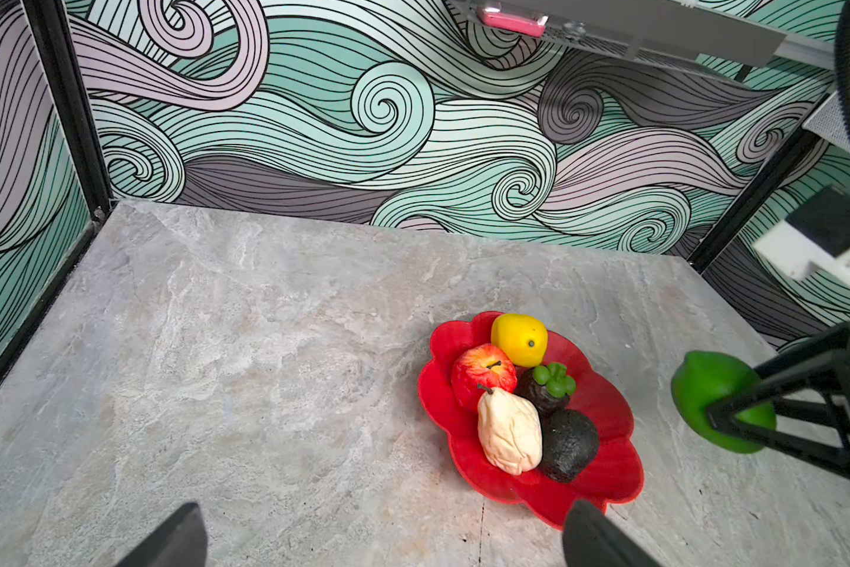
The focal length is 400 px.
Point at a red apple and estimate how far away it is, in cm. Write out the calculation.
Position in the image: (481, 369)
Endpoints: (453, 391), (509, 359)
Span in the image = √((509 - 453)² + (391 - 359)²) = 64 px
Real span ≈ 7.2 cm
Distance from the camera = focal length × real span / span in the image = 400 × 7.2 / 64 = 45.0 cm
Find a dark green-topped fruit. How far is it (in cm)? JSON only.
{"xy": [547, 386], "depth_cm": 45.9}
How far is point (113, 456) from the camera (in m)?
0.368
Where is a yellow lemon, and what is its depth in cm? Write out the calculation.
Position in the image: (520, 334)
Endpoints: (491, 336), (546, 344)
Span in the image = √((546 - 491)² + (344 - 336)²) = 56 px
Real span ≈ 6.4 cm
Distance from the camera = focal length × real span / span in the image = 400 × 6.4 / 56 = 45.7 cm
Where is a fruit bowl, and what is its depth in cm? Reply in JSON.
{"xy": [610, 482], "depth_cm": 41.2}
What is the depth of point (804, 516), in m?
0.471
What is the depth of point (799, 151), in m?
0.733
